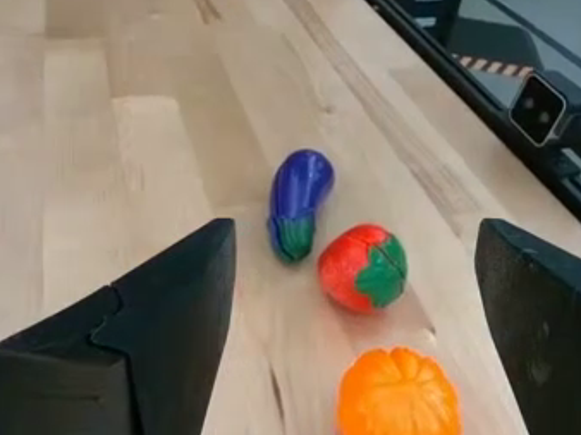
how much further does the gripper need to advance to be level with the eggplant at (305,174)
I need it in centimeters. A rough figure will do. Looking down the gripper's axis, the fingertips are behind the eggplant at (305,174) by 21 centimeters.
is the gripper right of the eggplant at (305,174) Yes
